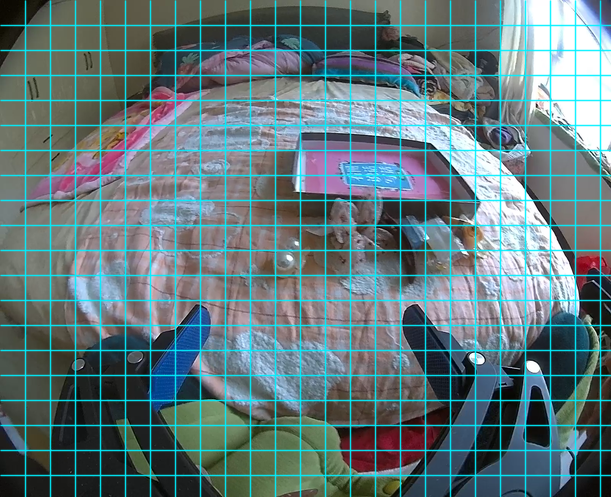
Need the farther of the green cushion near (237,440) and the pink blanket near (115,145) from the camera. The pink blanket.
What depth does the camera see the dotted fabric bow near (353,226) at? Approx. 26.9 centimetres.
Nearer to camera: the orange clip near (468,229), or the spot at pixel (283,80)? The orange clip near (468,229).
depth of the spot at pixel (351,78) Approx. 103.1 centimetres.
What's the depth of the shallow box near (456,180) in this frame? Approx. 36.7 centimetres.
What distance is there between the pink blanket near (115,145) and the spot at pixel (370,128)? Approx. 83.9 centimetres.
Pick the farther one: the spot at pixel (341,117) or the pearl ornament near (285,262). The spot at pixel (341,117).
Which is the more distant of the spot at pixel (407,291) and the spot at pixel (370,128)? The spot at pixel (370,128).
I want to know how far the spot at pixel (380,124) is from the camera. Approx. 61.0 centimetres.
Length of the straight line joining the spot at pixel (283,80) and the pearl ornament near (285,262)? Approx. 126.0 centimetres.
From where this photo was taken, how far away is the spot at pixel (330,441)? Approx. 15.1 centimetres.
